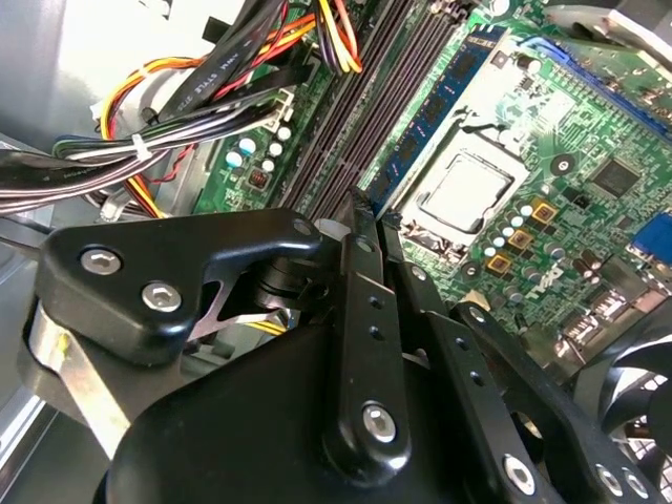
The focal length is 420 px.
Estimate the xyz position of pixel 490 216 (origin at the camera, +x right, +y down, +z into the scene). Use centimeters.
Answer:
(8.2, -1.7, 21.9)

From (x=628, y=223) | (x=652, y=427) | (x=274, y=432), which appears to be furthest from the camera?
(x=628, y=223)

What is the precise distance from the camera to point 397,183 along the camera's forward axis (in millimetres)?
155

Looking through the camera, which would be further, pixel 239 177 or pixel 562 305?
pixel 562 305

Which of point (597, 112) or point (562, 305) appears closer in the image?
point (597, 112)

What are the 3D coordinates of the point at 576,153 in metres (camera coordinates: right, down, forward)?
(0.122, -0.048, 0.207)

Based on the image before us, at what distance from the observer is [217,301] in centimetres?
9.5

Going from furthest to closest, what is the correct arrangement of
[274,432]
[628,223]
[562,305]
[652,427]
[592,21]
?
1. [562,305]
2. [628,223]
3. [652,427]
4. [592,21]
5. [274,432]

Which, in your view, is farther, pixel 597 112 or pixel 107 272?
pixel 597 112

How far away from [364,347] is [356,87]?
5.52 inches

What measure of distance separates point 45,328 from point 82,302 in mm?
12

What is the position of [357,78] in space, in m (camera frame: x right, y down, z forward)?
(0.010, -0.076, 0.183)

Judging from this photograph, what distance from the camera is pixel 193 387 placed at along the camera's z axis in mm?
63

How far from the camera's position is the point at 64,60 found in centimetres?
20.0

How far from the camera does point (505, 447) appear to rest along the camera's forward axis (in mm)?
68

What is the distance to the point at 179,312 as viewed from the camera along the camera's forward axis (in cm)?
6.9

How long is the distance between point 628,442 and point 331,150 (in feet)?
0.641

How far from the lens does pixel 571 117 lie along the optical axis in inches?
7.76

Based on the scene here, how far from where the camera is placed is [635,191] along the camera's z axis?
0.715 feet

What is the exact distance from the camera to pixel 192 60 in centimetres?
15.7

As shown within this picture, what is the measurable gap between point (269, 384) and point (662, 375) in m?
0.201

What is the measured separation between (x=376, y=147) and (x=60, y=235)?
0.154 m
